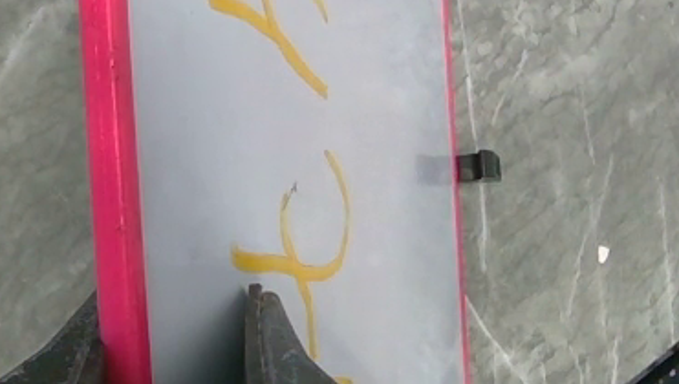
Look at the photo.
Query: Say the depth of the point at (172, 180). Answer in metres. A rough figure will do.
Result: It's 0.12 m away.
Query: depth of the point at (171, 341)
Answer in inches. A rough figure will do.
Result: Maybe 5 in.
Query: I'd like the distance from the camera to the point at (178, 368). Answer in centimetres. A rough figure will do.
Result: Estimated at 12 cm.
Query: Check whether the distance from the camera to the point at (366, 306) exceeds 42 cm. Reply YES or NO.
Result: NO
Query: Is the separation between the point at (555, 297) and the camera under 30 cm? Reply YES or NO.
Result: NO
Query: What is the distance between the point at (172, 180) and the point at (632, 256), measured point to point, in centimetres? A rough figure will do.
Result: Roughly 40 cm.
